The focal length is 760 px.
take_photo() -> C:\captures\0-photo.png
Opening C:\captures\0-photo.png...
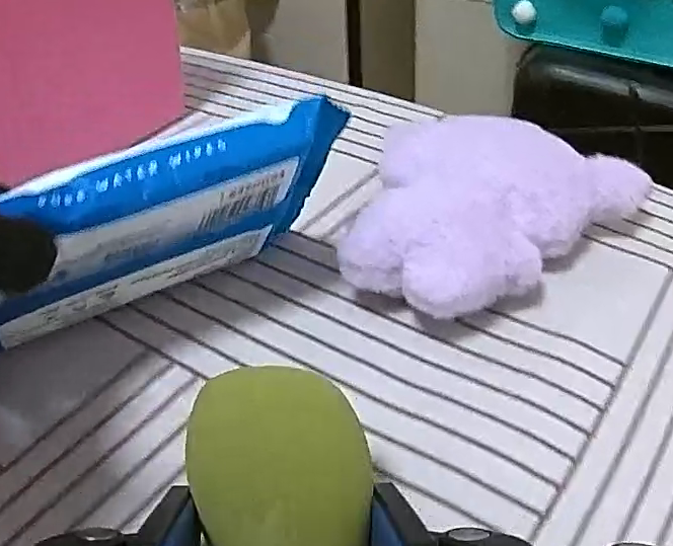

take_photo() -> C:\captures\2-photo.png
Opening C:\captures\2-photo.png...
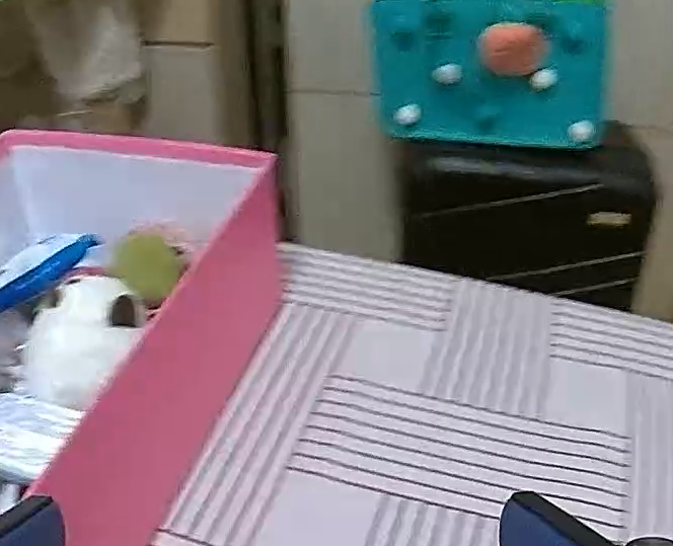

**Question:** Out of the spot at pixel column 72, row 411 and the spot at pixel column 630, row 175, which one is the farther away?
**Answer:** spot at pixel column 630, row 175

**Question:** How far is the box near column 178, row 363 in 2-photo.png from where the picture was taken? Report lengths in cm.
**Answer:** 33.9

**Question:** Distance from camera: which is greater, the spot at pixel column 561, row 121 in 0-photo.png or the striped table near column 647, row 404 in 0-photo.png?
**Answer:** spot at pixel column 561, row 121 in 0-photo.png

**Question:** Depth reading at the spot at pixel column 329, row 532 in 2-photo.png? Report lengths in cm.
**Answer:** 34.6

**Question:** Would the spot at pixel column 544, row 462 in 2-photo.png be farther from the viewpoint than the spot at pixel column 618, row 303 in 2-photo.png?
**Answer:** No

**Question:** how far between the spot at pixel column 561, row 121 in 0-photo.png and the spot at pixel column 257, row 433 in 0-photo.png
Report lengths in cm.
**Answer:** 70.0

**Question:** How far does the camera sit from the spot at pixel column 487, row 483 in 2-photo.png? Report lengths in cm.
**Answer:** 36.9

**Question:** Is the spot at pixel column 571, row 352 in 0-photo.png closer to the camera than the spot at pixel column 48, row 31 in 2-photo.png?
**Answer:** Yes

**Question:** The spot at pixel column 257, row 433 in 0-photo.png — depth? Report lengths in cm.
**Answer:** 14.0

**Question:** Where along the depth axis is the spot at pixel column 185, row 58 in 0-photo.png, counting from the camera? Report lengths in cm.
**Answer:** 40.9

